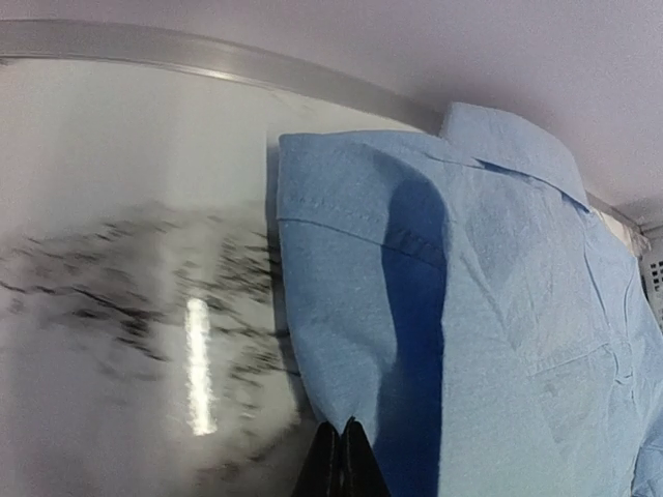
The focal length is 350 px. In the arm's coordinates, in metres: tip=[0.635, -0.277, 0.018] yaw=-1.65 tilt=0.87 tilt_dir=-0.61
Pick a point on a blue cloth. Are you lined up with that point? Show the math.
Blue cloth: pixel (470, 316)
Going straight down, the gripper lands at: (334, 434)
Error right in the image ≈ 0.053 m
Error up in the image ≈ 0.037 m
Image right, in the arm's axes = (cos(yaw), sin(yaw)) = (cos(-1.65), sin(-1.65)) = (-0.079, -0.997)
Image up, in the arm's axes = (-sin(yaw), cos(yaw)) = (0.997, -0.079)
Move = error right × image right + error up × image up = 0.053 × (-0.079, -0.997) + 0.037 × (0.997, -0.079) = (0.033, -0.056) m
Target = tip + move = (0.635, -0.277) + (0.033, -0.056) = (0.668, -0.333) m
Distance to move = √(0.033² + (-0.056)²) = 0.065 m
Lined up (within 0.02 m)? 0.065 ≥ 0.02, so no
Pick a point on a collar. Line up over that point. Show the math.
Collar: pixel (493, 135)
Going straight down, the gripper lands at: (334, 434)
Error right in the image ≈ 0.097 m
Error up in the image ≈ 0.137 m
Image right, in the arm's axes = (cos(yaw), sin(yaw)) = (cos(-1.65), sin(-1.65)) = (-0.079, -0.997)
Image up, in the arm's axes = (-sin(yaw), cos(yaw)) = (0.997, -0.079)
Move = error right × image right + error up × image up = 0.097 × (-0.079, -0.997) + 0.137 × (0.997, -0.079) = (0.129, -0.108) m
Target = tip + move = (0.635, -0.277) + (0.129, -0.108) = (0.764, -0.385) m
Distance to move = √(0.129² + (-0.108)²) = 0.168 m
Lined up before moving (within 0.02 m)? 0.168 ≥ 0.02, so no
